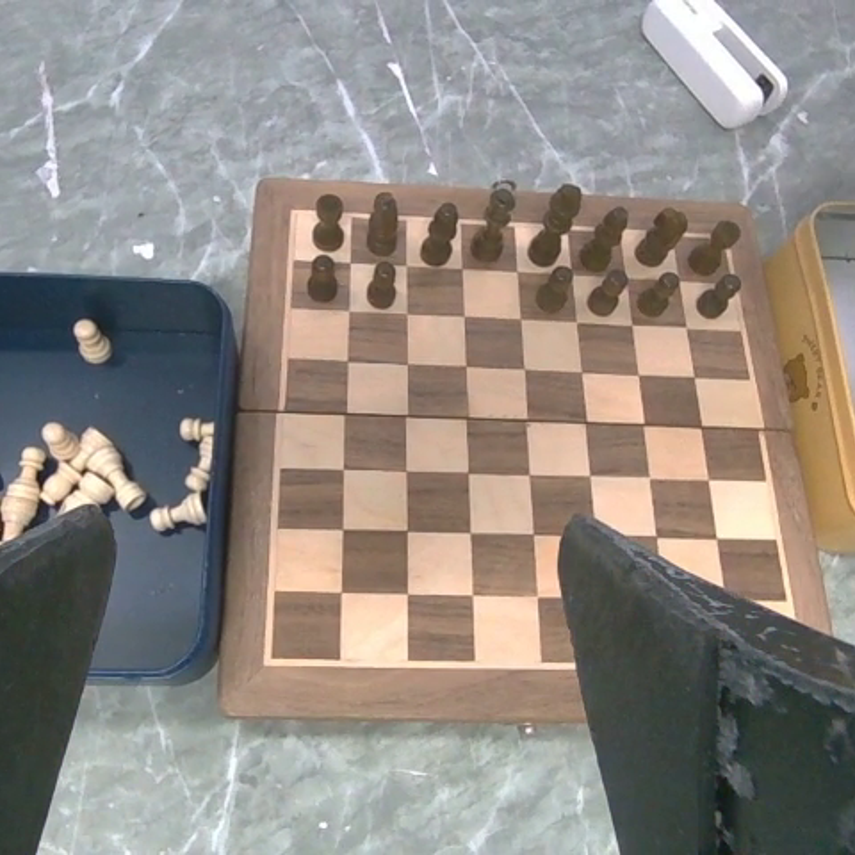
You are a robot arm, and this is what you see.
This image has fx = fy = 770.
The forward distance from the fingertips along the gripper's axis to the dark blue tray at <148, 312> is 0.22 m.
Measured against the claw, the dark blue tray at <148, 312> lies left.
